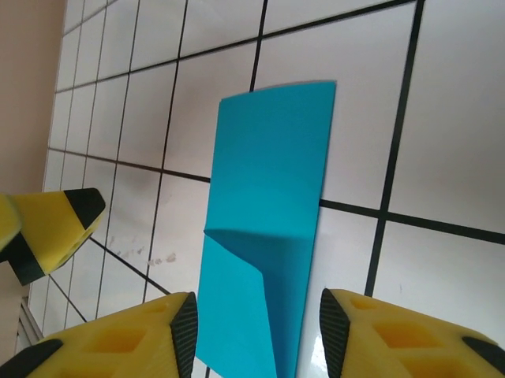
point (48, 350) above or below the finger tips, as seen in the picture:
below
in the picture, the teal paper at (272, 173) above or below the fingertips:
above
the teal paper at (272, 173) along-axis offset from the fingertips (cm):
10.8
